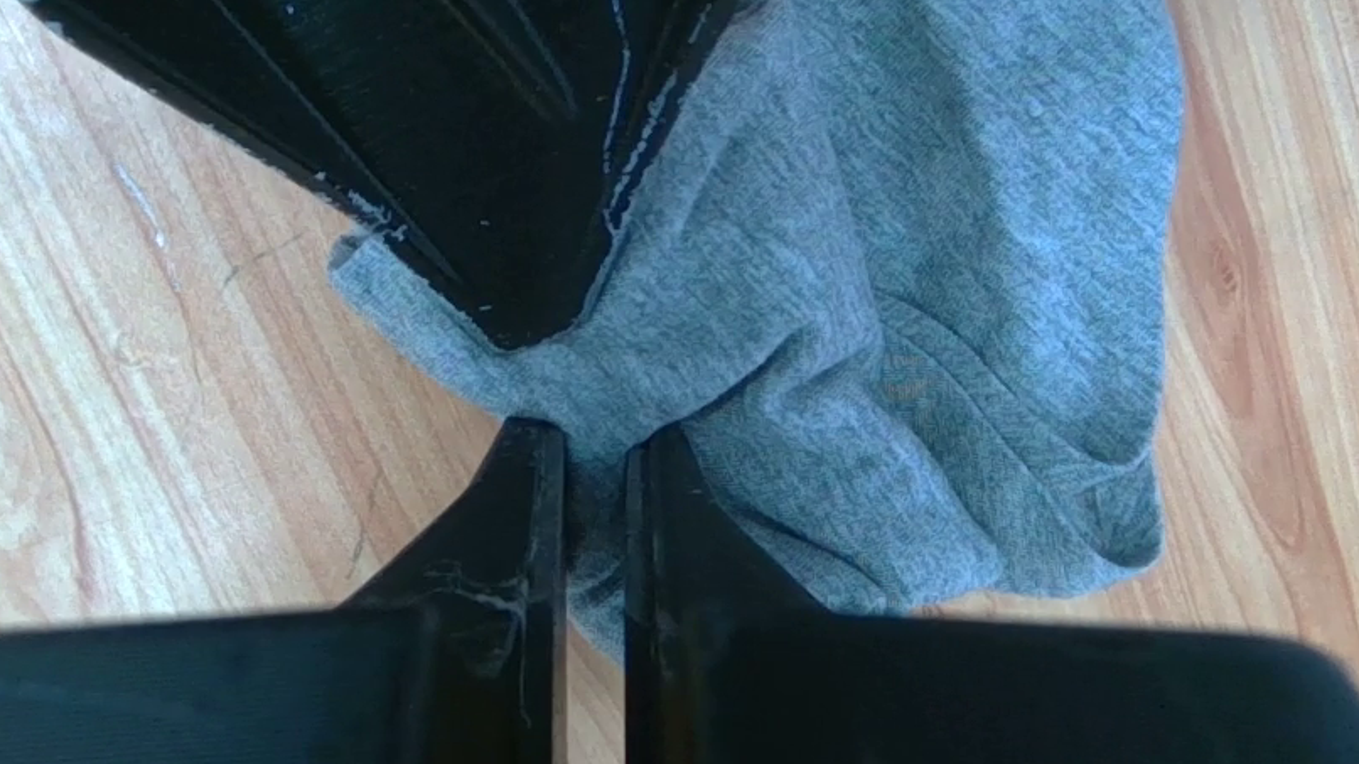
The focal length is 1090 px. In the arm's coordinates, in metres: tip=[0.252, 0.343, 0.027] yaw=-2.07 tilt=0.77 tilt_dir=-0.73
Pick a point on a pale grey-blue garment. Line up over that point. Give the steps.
Pale grey-blue garment: pixel (875, 304)
Where the gripper would land: (589, 423)
Error right in the image ≈ 0.038 m
Error up in the image ≈ 0.018 m
Image right, in the arm's axes = (cos(yaw), sin(yaw)) = (cos(-2.07), sin(-2.07)) = (-0.479, -0.878)
Image up, in the arm's axes = (-sin(yaw), cos(yaw)) = (0.878, -0.479)
Move = error right × image right + error up × image up = 0.038 × (-0.479, -0.878) + 0.018 × (0.878, -0.479) = (-0.002, -0.042) m
New position = tip + move = (0.252, 0.343) + (-0.002, -0.042) = (0.250, 0.301) m
Distance to move = √((-0.002)² + (-0.042)²) = 0.042 m
Lined up before the move (within 0.02 m)? 0.042 ≥ 0.02, so no
